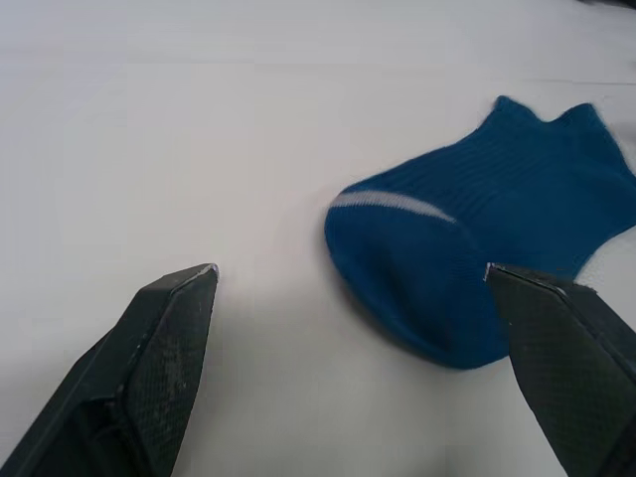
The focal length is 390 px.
Query: distance camera the spot at x=253, y=268
(Unit: mm) No need to be exact.
Result: 124 millimetres.
Query: distance camera the spot at x=427, y=200
(Unit: mm) No need to be exact.
Result: 165 millimetres.
Query: distance camera the spot at x=526, y=161
(Unit: mm) No need to be exact.
Result: 218 millimetres.
